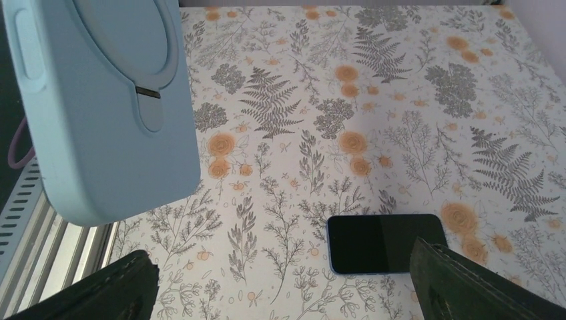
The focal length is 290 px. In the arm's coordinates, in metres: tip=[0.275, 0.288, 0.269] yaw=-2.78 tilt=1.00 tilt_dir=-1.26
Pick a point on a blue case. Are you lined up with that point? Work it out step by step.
Blue case: pixel (97, 48)
Where the gripper would land if it went straight down: (277, 316)
Offset right in the image ≈ -0.064 m
Offset up in the image ≈ 0.057 m
Image right, in the arm's axes = (cos(yaw), sin(yaw)) = (cos(-2.78), sin(-2.78)) = (-0.935, -0.354)
Image up, in the arm's axes = (-sin(yaw), cos(yaw)) = (0.354, -0.935)
Move = offset right × image right + offset up × image up = -0.064 × (-0.935, -0.354) + 0.057 × (0.354, -0.935) = (0.080, -0.031) m
Target = tip + move = (0.275, 0.288) + (0.080, -0.031) = (0.355, 0.257) m
Distance to move = √(0.080² + (-0.031)²) = 0.086 m
Lined up (within 0.02 m)? 0.086 ≥ 0.02, so no
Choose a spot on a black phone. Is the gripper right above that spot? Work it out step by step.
Black phone: pixel (370, 239)
Where the gripper would land if it went straight down: (277, 316)
Offset right in the image ≈ 0.112 m
Offset up in the image ≈ 0.083 m
Image right, in the arm's axes = (cos(yaw), sin(yaw)) = (cos(-2.78), sin(-2.78)) = (-0.935, -0.354)
Image up, in the arm's axes = (-sin(yaw), cos(yaw)) = (0.354, -0.935)
Move = offset right × image right + offset up × image up = 0.112 × (-0.935, -0.354) + 0.083 × (0.354, -0.935) = (-0.075, -0.117) m
Target = tip + move = (0.275, 0.288) + (-0.075, -0.117) = (0.200, 0.171) m
Distance to move = √((-0.075)² + (-0.117)²) = 0.139 m
Lined up (within 0.02 m)? 0.139 ≥ 0.02, so no
